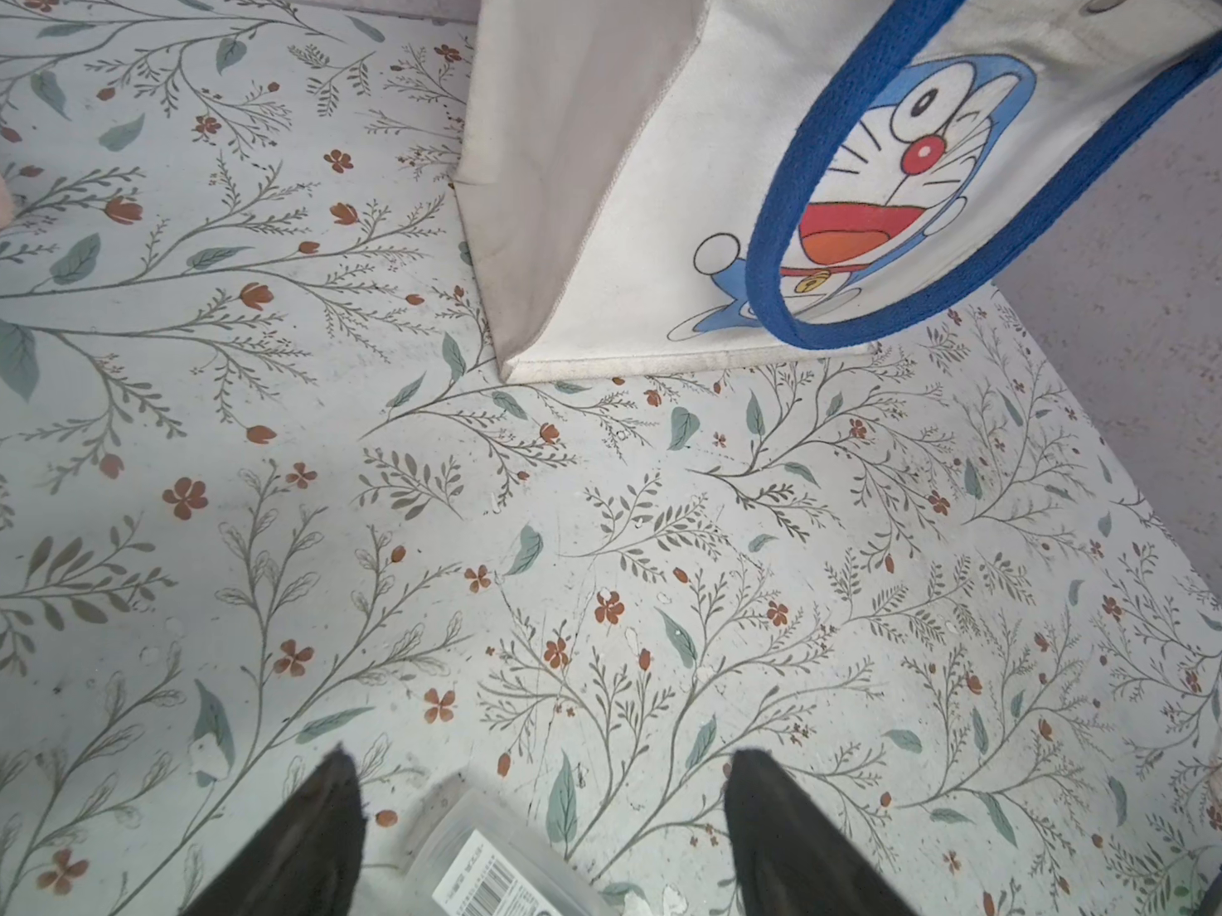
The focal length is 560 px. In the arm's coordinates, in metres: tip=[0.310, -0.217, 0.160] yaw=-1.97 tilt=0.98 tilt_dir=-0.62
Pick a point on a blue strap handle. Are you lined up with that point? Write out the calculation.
Blue strap handle: pixel (1039, 215)
Spot straight below the gripper: (438, 774)
Error right in the image ≈ 0.245 m
Error up in the image ≈ 0.224 m
Image right, in the arm's axes = (cos(yaw), sin(yaw)) = (cos(-1.97), sin(-1.97)) = (-0.389, -0.921)
Image up, in the arm's axes = (-sin(yaw), cos(yaw)) = (0.921, -0.389)
Move = error right · image right + error up · image up = 0.245 · (-0.389, -0.921) + 0.224 · (0.921, -0.389) = (0.111, -0.313) m
Target = tip + move = (0.310, -0.217) + (0.111, -0.313) = (0.421, -0.530) m
Distance to move = √(0.111² + (-0.313)²) = 0.332 m
Lined up (within 0.02 m)? 0.332 ≥ 0.02, so no
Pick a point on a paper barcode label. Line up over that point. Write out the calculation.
Paper barcode label: pixel (497, 907)
Spot straight below the gripper: (438, 774)
Error right in the image ≈ 0.023 m
Error up in the image ≈ -0.040 m
Image right, in the arm's axes = (cos(yaw), sin(yaw)) = (cos(-1.97), sin(-1.97)) = (-0.389, -0.921)
Image up, in the arm's axes = (-sin(yaw), cos(yaw)) = (0.921, -0.389)
Move = error right · image right + error up · image up = 0.023 · (-0.389, -0.921) + (-0.040) · (0.921, -0.389) = (-0.046, -0.006) m
Target = tip + move = (0.310, -0.217) + (-0.046, -0.006) = (0.264, -0.223) m
Distance to move = √((-0.046)² + (-0.006)²) = 0.046 m
Lined up already (within 0.02 m)? 0.046 ≥ 0.02, so no
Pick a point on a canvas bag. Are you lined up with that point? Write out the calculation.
Canvas bag: pixel (740, 188)
Spot straight below the gripper: (438, 774)
Error right in the image ≈ 0.085 m
Error up in the image ≈ 0.198 m
Image right, in the arm's axes = (cos(yaw), sin(yaw)) = (cos(-1.97), sin(-1.97)) = (-0.389, -0.921)
Image up, in the arm's axes = (-sin(yaw), cos(yaw)) = (0.921, -0.389)
Move = error right · image right + error up · image up = 0.085 · (-0.389, -0.921) + 0.198 · (0.921, -0.389) = (0.149, -0.155) m
Target = tip + move = (0.310, -0.217) + (0.149, -0.155) = (0.459, -0.372) m
Distance to move = √(0.149² + (-0.155)²) = 0.215 m
Lined up (within 0.02 m)? 0.215 ≥ 0.02, so no
